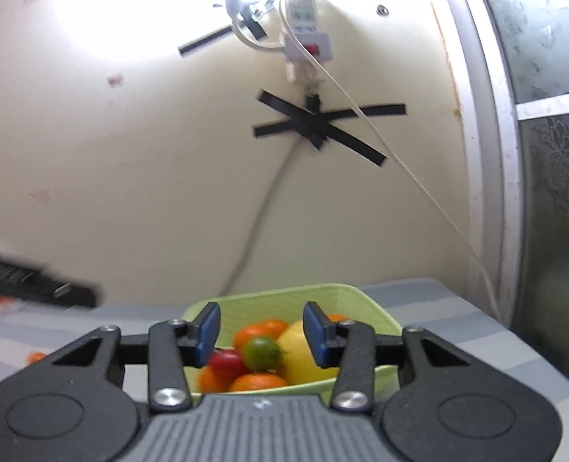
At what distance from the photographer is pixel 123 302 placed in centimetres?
47.6

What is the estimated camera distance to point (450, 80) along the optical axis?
408 mm

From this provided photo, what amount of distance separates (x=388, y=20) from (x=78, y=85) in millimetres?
538

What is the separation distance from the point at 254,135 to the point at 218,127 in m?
0.055

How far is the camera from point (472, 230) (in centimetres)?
44.0

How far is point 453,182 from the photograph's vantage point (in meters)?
0.437

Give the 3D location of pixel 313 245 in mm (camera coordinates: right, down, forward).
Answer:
(43, 21, 456)

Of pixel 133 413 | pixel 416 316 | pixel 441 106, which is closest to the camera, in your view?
pixel 133 413

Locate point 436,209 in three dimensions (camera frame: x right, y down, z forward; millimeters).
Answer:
(240, -34, 445)

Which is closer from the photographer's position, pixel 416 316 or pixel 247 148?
pixel 416 316

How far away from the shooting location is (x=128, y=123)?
425 mm

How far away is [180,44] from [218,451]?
514 mm

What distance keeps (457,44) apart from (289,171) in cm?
34.9

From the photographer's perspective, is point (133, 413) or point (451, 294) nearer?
point (133, 413)

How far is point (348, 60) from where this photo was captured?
40.7 centimetres

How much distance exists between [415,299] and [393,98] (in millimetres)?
292

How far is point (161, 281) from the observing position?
46.9cm

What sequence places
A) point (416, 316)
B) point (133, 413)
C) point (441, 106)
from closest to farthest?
point (133, 413), point (416, 316), point (441, 106)

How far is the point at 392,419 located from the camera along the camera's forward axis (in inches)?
1.90

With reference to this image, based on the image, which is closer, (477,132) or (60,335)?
(60,335)

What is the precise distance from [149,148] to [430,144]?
1.424 ft

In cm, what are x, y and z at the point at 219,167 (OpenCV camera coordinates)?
(-9.4, -9.4, 43.7)

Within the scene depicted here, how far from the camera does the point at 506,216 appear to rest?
390 millimetres
